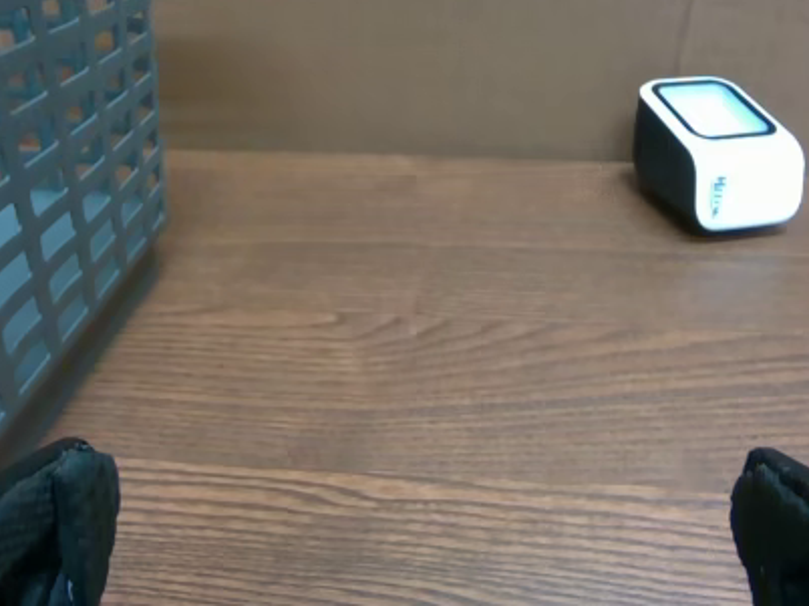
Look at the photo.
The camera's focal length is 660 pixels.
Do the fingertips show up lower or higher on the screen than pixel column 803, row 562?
Higher.
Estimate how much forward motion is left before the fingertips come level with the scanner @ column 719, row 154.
About 37 cm.
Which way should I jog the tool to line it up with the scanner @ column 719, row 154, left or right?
Right.
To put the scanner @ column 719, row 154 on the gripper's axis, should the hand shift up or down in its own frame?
Down.
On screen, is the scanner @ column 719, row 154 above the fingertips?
Yes.
